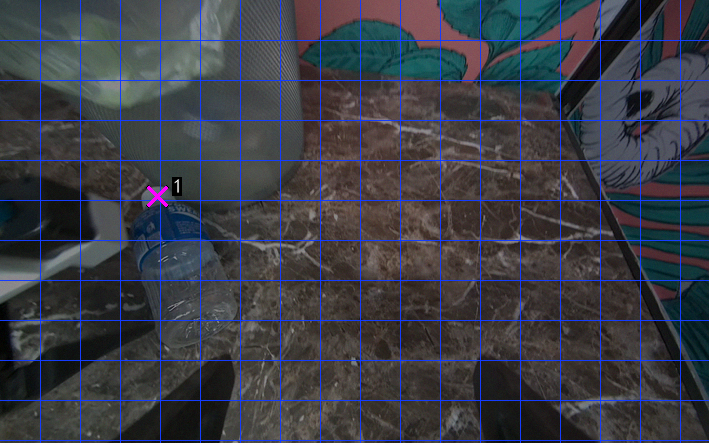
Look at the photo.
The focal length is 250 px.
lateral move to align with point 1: 0.198m to the left
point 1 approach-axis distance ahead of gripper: 0.183m
